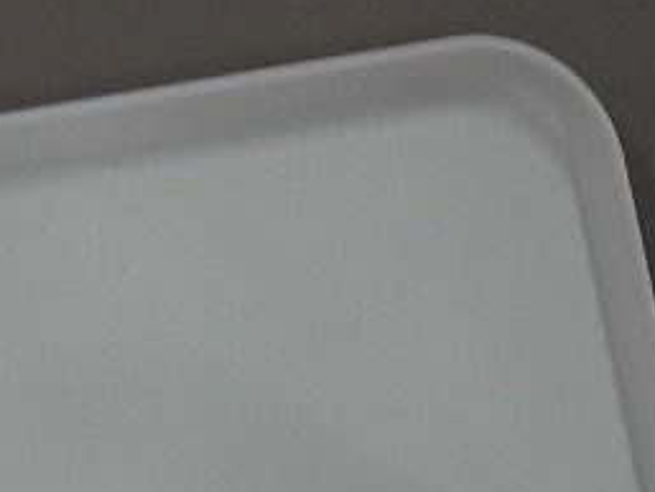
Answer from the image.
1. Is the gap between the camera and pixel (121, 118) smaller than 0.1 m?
no
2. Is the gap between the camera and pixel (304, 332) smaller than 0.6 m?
yes
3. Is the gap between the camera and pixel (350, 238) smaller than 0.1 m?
no
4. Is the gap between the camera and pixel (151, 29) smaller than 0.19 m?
no
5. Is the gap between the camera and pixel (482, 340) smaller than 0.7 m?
yes
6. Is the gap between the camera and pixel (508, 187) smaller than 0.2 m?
no
